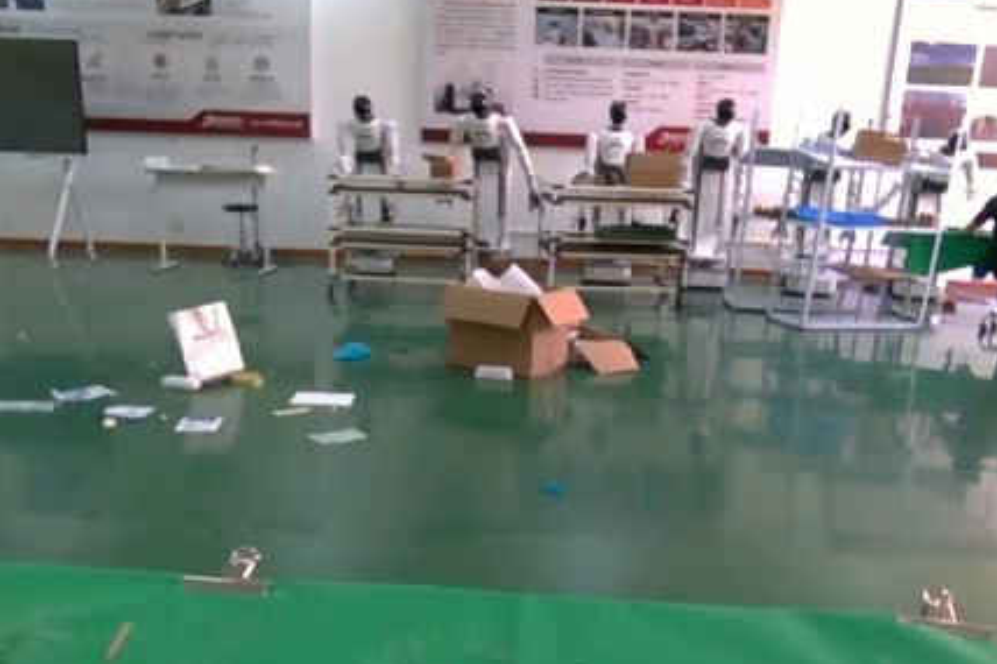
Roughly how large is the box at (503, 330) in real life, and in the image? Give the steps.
True span ≈ 58.5 cm
Edge pixels: (449, 328), (570, 334)
Apparent span = √((570 − 449)² + (334 − 328)²) = 121 px
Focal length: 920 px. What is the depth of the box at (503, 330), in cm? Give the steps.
Distance from the camera = focal length × true span / apparent span = 920 × 58.5 / 121 = 444.8 cm
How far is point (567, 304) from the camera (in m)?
4.329
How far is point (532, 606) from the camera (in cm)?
75.5
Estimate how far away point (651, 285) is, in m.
6.995
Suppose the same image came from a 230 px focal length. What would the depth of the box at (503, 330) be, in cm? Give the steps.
Distance from the camera = focal length × true span / apparent span = 230 × 58.5 / 121 = 111.2 cm
